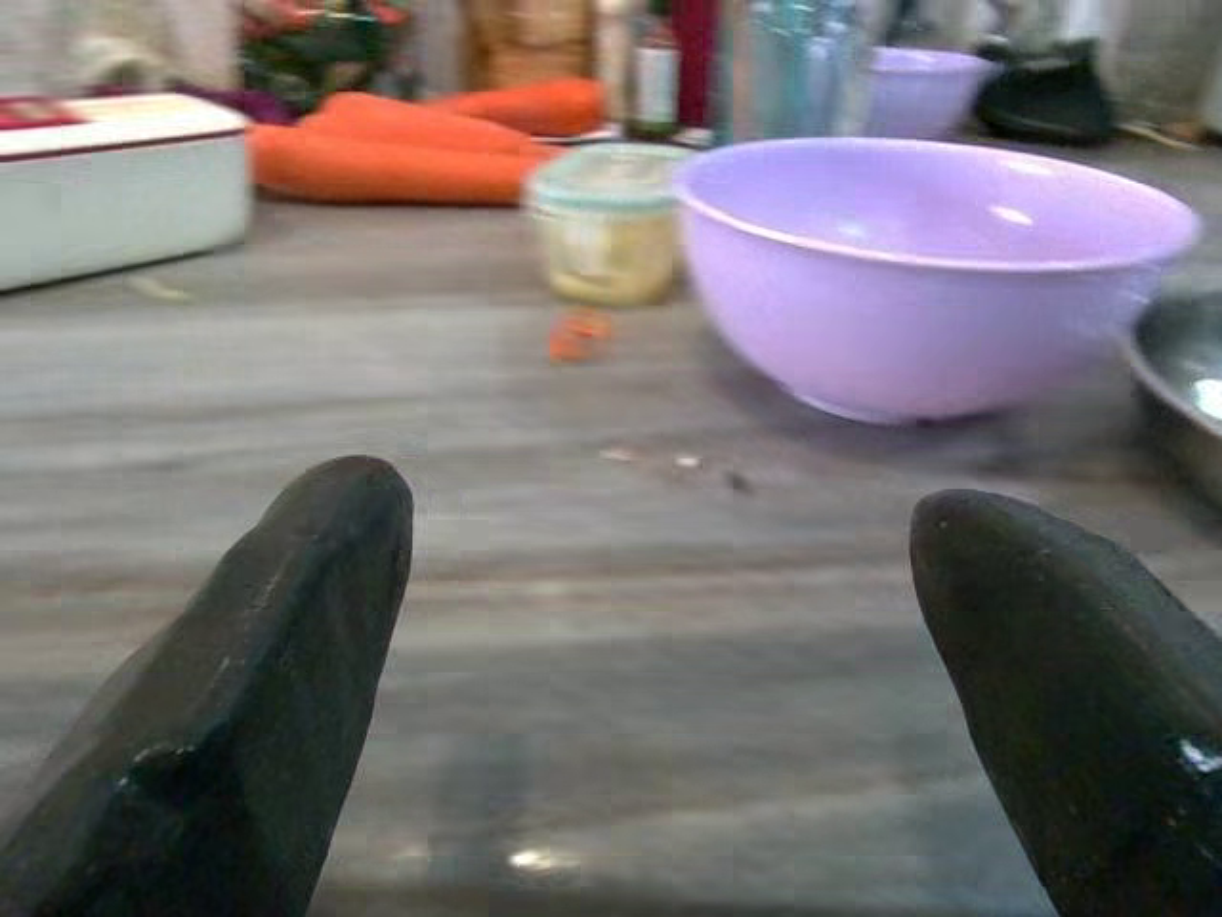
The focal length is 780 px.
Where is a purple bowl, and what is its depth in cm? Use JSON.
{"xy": [917, 266], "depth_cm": 17.7}
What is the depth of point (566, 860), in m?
0.128
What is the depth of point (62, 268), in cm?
33.3
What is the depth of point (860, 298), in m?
0.191
